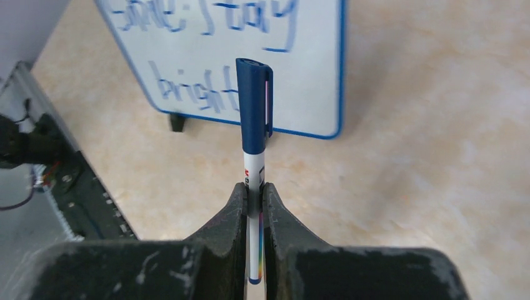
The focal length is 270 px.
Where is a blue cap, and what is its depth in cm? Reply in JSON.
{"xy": [254, 72], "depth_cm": 10.8}
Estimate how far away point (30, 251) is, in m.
0.568
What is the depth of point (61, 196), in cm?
54.7
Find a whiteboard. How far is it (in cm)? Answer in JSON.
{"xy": [182, 39], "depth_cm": 31.2}
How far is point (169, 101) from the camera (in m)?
0.407
